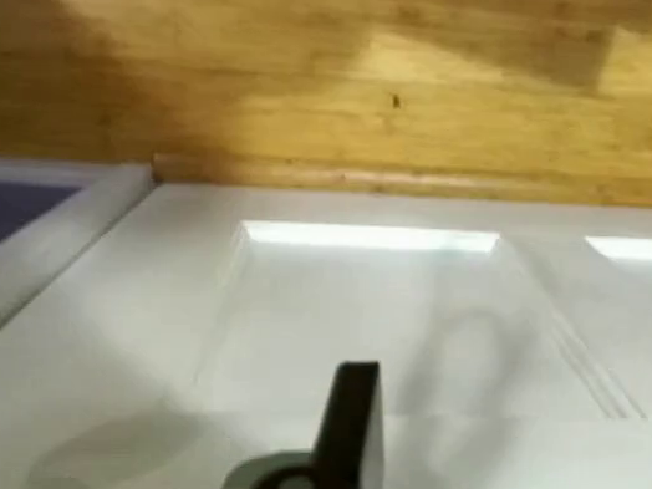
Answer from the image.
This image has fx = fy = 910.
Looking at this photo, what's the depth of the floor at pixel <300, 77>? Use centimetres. About 121.7 centimetres.
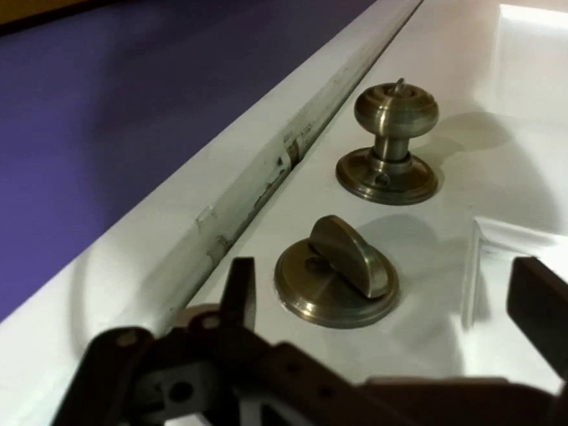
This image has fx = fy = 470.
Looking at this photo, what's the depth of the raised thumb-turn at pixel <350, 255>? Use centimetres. About 21.9 centimetres.
